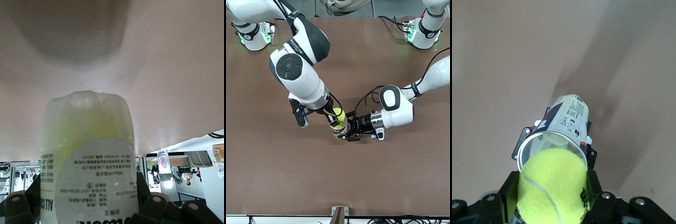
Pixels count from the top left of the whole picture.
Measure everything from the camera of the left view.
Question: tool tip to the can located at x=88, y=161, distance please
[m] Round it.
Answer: About 0.06 m.

